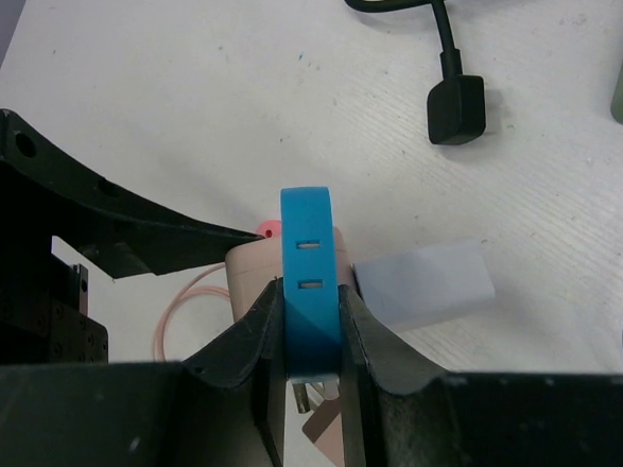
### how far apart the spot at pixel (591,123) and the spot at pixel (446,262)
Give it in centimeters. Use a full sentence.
The estimated distance from the spot at pixel (446,262) to the spot at pixel (591,123) is 13.1 centimetres.

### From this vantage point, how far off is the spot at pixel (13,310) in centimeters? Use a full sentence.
The picture puts the spot at pixel (13,310) at a depth of 13.0 centimetres.

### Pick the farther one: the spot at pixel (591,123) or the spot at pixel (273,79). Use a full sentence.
Of the pair the spot at pixel (591,123) and the spot at pixel (273,79), the one farther out is the spot at pixel (273,79).

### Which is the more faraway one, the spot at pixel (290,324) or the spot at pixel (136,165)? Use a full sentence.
Depth comparison of the spot at pixel (290,324) and the spot at pixel (136,165): the farther is the spot at pixel (136,165).

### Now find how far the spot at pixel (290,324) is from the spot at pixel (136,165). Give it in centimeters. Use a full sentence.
distance from the spot at pixel (136,165) to the spot at pixel (290,324) is roughly 31.9 centimetres

